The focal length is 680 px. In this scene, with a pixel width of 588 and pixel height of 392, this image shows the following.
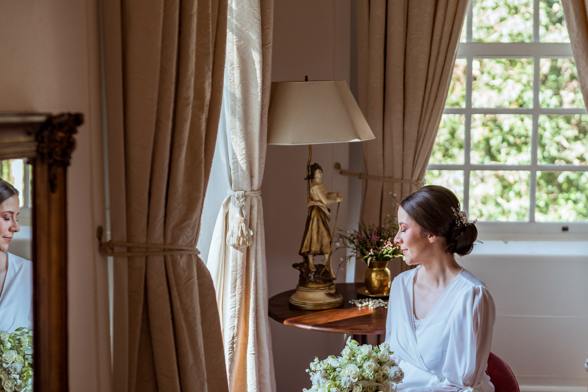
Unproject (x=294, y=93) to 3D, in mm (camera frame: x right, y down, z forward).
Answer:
(3, -413, 2742)

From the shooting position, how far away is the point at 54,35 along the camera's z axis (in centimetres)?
123

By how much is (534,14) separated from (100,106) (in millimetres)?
2960

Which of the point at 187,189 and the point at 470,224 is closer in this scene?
the point at 187,189

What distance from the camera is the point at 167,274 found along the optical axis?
164 centimetres

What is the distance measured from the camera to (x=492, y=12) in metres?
3.74

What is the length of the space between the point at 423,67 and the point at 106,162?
233 centimetres

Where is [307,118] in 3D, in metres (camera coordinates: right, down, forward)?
(0.05, -0.31, 2.70)

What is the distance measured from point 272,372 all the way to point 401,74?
1625mm

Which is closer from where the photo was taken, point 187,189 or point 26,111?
point 26,111

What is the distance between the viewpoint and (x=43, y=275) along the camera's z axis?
113 centimetres

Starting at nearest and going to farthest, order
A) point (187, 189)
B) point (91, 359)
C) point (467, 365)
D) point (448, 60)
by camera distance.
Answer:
point (91, 359) < point (187, 189) < point (467, 365) < point (448, 60)

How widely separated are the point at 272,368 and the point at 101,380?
5.08 feet

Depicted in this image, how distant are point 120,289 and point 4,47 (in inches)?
25.5

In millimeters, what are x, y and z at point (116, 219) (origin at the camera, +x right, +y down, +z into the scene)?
(-388, 51, 1507)

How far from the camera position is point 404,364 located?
7.90 ft

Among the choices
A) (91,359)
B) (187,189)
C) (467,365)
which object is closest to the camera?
(91,359)

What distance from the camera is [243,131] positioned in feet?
8.92

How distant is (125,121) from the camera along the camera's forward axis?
1528 millimetres

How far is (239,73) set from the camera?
2678 mm

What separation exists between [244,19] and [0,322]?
6.08 ft

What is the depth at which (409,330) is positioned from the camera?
2.43 metres

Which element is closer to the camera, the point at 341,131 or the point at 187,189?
the point at 187,189
